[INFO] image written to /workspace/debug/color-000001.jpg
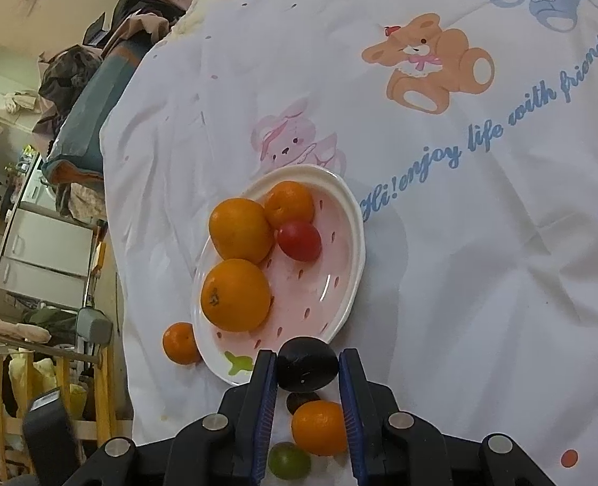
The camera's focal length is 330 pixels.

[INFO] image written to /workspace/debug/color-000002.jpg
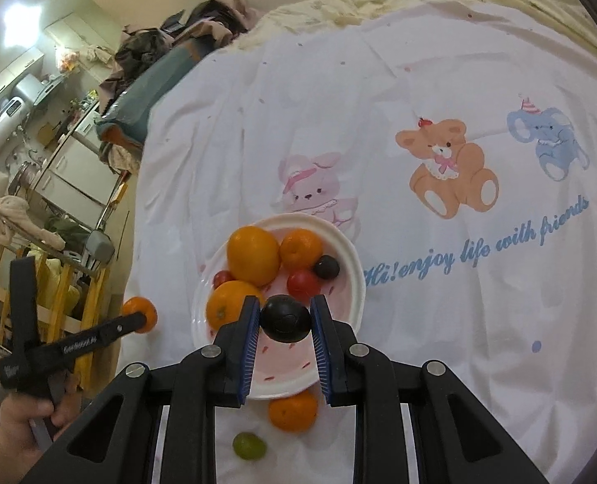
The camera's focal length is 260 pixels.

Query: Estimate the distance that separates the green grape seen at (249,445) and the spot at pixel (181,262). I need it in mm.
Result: 256
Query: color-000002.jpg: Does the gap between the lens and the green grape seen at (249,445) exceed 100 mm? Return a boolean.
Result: True
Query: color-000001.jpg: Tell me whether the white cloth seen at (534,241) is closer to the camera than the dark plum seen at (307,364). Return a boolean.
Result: False
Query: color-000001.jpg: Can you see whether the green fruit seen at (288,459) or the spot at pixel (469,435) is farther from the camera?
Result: green fruit seen at (288,459)
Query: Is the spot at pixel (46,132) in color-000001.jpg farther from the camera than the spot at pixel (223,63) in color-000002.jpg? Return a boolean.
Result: True
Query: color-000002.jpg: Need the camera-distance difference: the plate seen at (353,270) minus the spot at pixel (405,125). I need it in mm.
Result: -51
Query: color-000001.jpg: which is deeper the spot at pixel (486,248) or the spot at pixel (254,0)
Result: spot at pixel (254,0)
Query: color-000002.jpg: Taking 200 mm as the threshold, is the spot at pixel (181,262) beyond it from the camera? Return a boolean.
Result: True
